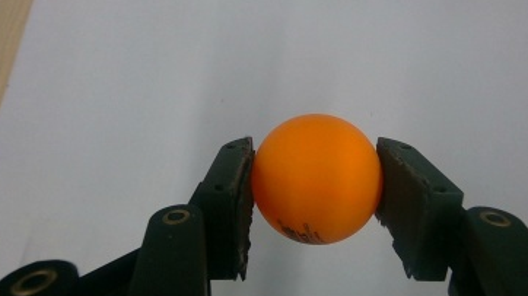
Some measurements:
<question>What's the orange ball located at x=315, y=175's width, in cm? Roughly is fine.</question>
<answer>3 centimeters</answer>
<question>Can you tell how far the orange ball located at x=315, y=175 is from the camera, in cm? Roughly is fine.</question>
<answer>8 centimeters</answer>
